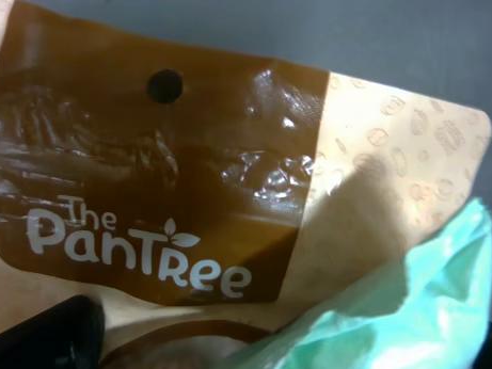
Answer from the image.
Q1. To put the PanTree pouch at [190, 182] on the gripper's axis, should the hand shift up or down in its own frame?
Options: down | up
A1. up

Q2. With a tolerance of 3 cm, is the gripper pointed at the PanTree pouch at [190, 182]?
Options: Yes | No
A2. No

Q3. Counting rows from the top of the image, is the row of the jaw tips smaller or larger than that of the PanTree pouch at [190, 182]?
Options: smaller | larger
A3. larger

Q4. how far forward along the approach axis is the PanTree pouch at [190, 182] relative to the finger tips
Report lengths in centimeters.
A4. 0.5 cm

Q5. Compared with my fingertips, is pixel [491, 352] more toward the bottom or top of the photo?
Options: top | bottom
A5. bottom

